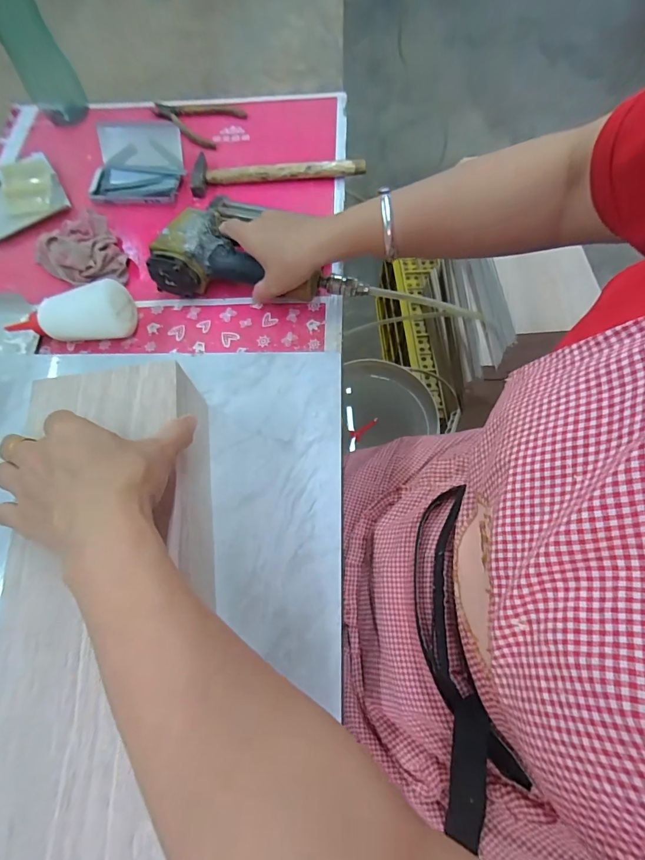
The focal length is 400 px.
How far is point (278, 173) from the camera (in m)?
0.556
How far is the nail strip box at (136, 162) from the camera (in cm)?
58.0
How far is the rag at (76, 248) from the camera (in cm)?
53.1
